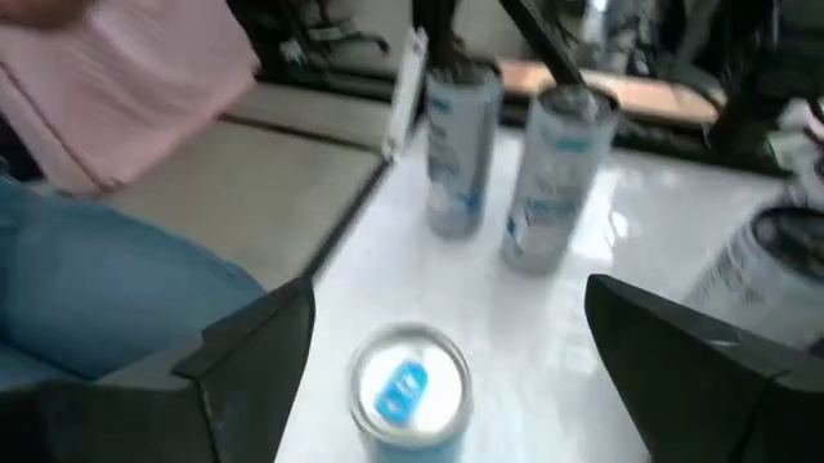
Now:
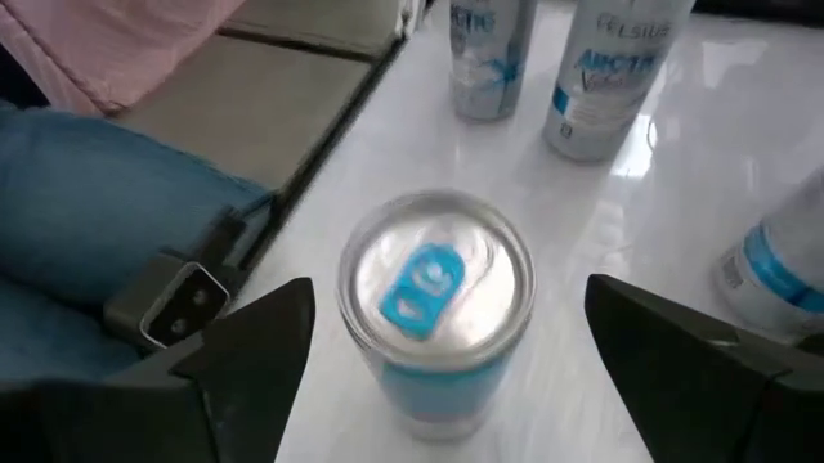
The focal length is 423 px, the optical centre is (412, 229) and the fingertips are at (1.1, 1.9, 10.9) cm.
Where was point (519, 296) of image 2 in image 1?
[464, 397]
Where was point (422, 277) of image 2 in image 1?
[402, 385]
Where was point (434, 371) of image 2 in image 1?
[410, 447]
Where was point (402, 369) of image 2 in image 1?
[389, 446]
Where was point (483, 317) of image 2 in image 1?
[441, 411]
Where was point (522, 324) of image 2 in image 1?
[466, 417]
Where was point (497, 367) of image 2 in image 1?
[453, 447]
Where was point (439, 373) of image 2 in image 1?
[414, 449]
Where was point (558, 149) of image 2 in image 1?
[512, 263]
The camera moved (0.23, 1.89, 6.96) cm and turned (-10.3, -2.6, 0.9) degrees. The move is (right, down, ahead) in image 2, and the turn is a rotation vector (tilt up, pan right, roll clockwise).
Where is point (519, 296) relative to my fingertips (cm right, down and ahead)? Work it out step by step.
Match in image 1: (464, 397)
Lens distortion: small
Without the rotation = (464, 397) rotated by (10.3, 2.6, -0.9) degrees = (482, 314)
Parallax in x = 482 - 519 = -37 px
Pixels from centre = 482 - 412 = 70 px
Depth = (focal length * move right - pixels from centre * move ahead) / parallax = (423 * 0.23 - 70 * 6.96) / (-37) = (97.29 - 487.2) / (-37) = -389.91 / (-37) = 10.5 cm
Right of the camera = (x - centre x) * depth / focal length = (519 - 412) * 10.5 / 423 = 2.7 cm
Down from the camera = (y - centre y) * depth / focal length = (296 - 229) * 10.5 / 423 = 1.7 cm
Offset = (right, down, depth) - fingertips = (2.7, 1.7, 10.5) - (1.1, 1.9, 10.9) = (1.6, -0.2, -0.4) cm
Would the fingertips close on that exact spot? yes
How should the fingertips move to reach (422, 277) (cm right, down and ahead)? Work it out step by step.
Match in image 1: (402, 385)
Lens distortion: small
Without the rotation = (402, 385) rotated by (10.3, 2.6, -0.9) degrees = (423, 303)
Parallax in y = 303 - 277 = 26 px
Pixels from centre = 303 - 229 = 74 px
Depth = (focal length * move down - pixels from centre * move ahead) / parallax = (423 * 1.89 - 74 * 6.96) / 26 = (799.47 - 515.04) / 26 = 284.43 / 26 = 10.9 cm
Right of the camera = (x - centre x) * depth / focal length = (422 - 412) * 10.9 / 423 = 0.3 cm
Down from the camera = (y - centre y) * depth / focal length = (277 - 229) * 10.9 / 423 = 1.2 cm
Offset = (right, down, depth) - fingertips = (0.3, 1.2, 10.9) - (1.1, 1.9, 10.9) = (-0.8, -0.7, 0.0) cm
Would the fingertips close on that exact spot? yes
